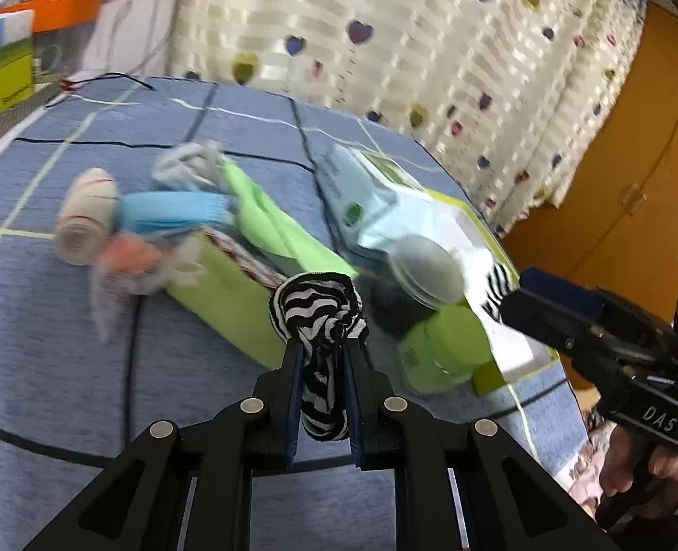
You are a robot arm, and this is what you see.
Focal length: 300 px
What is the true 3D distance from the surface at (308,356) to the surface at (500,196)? 110.9 centimeters
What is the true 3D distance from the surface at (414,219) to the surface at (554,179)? 96.9 centimeters
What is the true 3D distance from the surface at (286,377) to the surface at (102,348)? 13.3 centimeters
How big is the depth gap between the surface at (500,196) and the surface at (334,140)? 49.9 centimeters
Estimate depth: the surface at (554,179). 83.5 centimeters
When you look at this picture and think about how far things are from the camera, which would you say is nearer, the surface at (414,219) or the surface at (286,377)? The surface at (286,377)
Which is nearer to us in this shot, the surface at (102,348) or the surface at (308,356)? The surface at (308,356)
